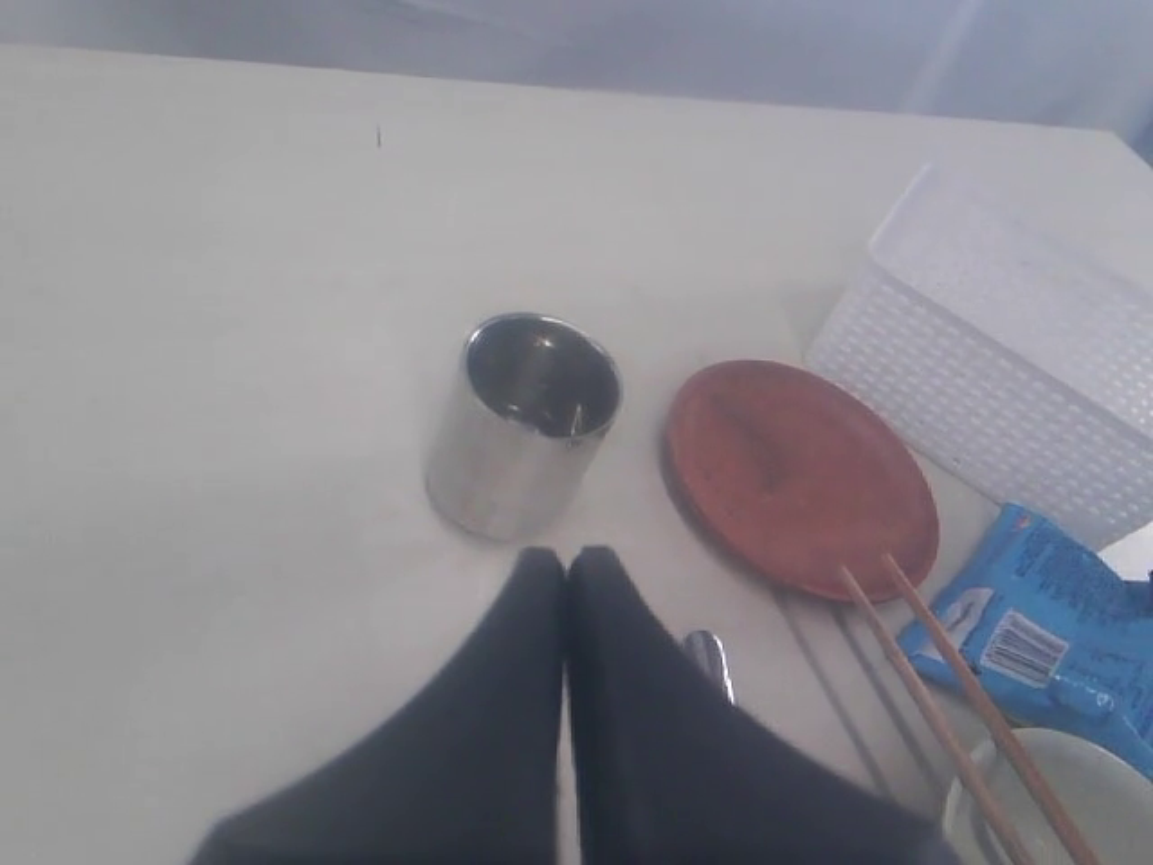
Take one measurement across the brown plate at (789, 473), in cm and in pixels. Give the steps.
True size: about 14.9 cm
Edges: (677, 394), (927, 571)
Size in the image = sqrt((927 - 677)^2 + (571 - 394)^2) = 306 px
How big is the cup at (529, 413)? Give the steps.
True size: about 9.7 cm
Edges: (492, 537), (558, 322)
Size in the image = sqrt((558 - 492)^2 + (537 - 322)^2) = 225 px
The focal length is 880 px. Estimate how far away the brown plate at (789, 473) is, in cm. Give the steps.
Depth = focal length * true size / size in the image = 880 * 14.9 / 306 = 42.8 cm
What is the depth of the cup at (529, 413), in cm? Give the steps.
Depth = focal length * true size / size in the image = 880 * 9.7 / 225 = 37.9 cm
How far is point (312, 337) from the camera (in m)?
0.452
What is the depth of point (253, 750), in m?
0.310
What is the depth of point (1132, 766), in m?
0.373
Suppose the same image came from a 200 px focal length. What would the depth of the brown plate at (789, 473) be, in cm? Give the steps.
Depth = focal length * true size / size in the image = 200 * 14.9 / 306 = 9.7 cm
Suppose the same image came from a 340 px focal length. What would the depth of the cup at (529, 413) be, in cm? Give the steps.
Depth = focal length * true size / size in the image = 340 * 9.7 / 225 = 14.7 cm
